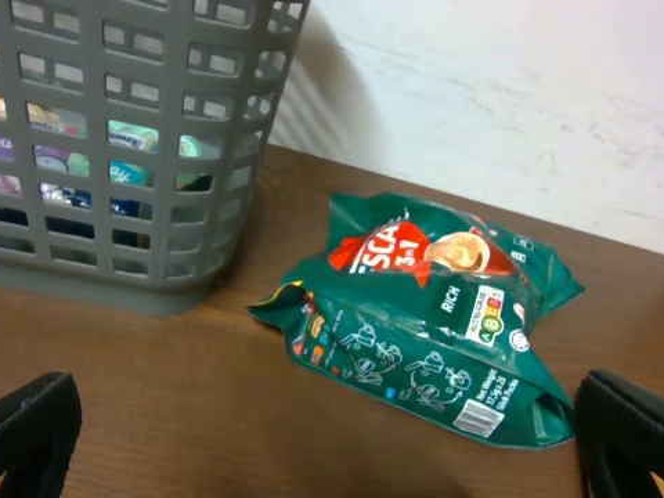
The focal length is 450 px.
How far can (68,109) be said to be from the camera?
0.21 metres

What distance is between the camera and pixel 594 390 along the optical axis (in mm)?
88

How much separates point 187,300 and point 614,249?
0.60 m

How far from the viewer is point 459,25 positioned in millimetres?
517

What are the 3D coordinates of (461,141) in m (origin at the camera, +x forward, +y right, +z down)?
(0.595, 0.172, -0.142)

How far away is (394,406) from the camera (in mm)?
308

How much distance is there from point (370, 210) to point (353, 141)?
0.656 feet

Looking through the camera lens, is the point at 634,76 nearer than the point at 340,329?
No

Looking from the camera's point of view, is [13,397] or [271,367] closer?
[13,397]

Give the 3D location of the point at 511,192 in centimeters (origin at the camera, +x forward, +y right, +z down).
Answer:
(63.1, 25.3, -7.9)

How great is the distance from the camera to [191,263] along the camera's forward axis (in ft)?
0.97

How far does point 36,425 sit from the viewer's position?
79mm

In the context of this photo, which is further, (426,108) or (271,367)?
(426,108)

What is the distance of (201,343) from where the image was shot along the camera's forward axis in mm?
309

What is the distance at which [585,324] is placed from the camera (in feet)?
1.50

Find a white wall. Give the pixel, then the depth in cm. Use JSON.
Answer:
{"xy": [544, 97], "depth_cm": 55.5}

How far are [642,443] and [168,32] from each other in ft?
0.69

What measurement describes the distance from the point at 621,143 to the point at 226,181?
1.800 feet
